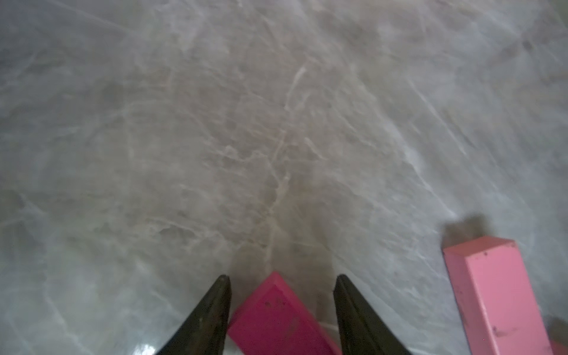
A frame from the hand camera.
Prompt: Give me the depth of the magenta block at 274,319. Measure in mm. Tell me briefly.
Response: It's 85mm away.

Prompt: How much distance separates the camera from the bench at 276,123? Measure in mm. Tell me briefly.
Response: The bench at 276,123 sits about 111mm away.

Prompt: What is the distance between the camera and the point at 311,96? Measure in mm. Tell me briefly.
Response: It's about 114mm away.

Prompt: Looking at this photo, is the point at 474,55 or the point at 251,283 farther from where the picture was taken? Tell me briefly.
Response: The point at 474,55, it's more distant.

